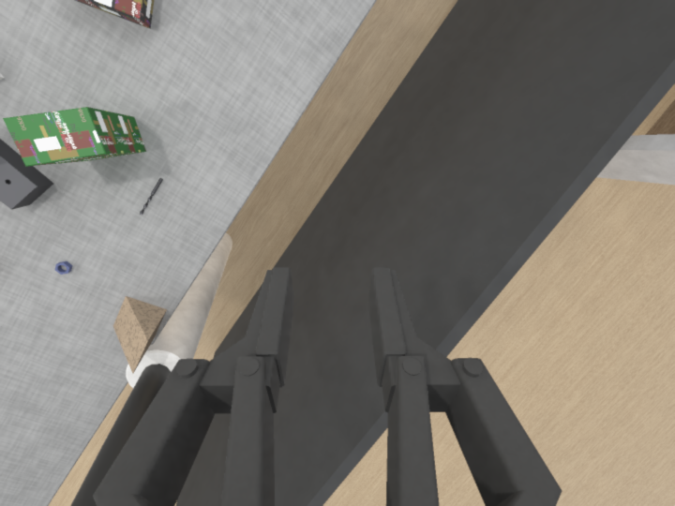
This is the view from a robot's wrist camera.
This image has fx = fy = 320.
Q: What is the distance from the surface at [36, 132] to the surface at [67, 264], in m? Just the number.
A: 0.22
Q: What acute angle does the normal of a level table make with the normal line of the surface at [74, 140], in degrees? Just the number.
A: 0
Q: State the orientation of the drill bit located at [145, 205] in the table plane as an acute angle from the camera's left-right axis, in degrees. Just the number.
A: 54
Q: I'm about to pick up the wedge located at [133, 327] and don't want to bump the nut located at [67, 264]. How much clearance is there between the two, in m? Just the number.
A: 0.08
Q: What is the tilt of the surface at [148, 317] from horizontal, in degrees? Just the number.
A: 90
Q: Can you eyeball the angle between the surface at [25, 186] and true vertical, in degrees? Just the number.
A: 90
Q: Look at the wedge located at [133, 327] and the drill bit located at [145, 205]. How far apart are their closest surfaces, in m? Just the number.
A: 0.13
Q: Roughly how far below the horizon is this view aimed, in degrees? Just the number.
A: 68
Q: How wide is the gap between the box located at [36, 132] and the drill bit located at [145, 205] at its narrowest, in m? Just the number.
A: 0.04
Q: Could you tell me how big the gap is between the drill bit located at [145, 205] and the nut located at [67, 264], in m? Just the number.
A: 0.12
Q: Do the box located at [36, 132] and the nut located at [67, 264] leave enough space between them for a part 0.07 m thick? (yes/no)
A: Yes
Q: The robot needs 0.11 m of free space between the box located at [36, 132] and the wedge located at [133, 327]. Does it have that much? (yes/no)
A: Yes
